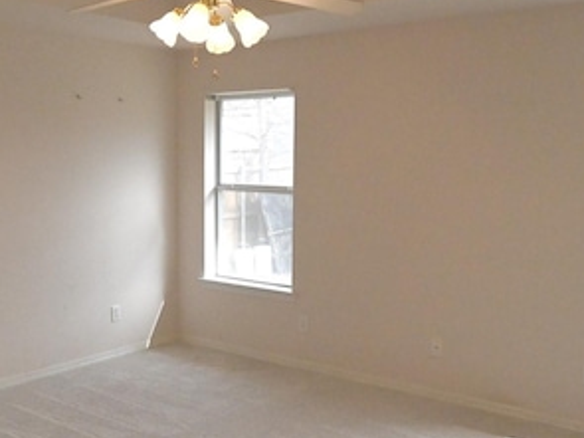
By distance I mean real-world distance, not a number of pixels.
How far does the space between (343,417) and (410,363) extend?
721mm

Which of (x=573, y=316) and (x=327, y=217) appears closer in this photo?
(x=573, y=316)

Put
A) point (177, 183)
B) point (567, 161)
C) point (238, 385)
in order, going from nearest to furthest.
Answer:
point (567, 161), point (238, 385), point (177, 183)

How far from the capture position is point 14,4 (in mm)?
3871

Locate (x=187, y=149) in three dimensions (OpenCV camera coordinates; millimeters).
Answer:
(-847, -552, 5617)

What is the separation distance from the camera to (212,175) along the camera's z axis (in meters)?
5.56

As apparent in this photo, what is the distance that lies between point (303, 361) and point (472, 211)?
169 centimetres

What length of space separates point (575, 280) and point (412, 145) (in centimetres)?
127

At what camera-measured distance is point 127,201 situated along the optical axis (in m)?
5.31

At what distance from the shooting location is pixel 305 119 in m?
4.94

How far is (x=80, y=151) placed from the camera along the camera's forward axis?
4.92m

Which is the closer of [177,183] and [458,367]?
[458,367]

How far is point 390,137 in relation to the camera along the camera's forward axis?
4569 millimetres

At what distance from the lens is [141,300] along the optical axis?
5.47 m

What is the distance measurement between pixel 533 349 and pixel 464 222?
849mm

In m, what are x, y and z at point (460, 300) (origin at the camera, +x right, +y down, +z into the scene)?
(1.04, 0.51, 4.35)

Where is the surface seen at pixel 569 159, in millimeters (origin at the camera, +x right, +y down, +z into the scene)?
(1527, -322, 3920)

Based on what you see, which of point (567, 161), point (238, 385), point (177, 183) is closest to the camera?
point (567, 161)

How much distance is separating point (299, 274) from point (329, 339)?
20.4 inches

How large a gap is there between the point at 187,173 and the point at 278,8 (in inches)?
74.0

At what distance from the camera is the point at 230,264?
5.62 m

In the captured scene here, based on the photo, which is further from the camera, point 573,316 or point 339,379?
point 339,379

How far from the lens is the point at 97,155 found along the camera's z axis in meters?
5.05
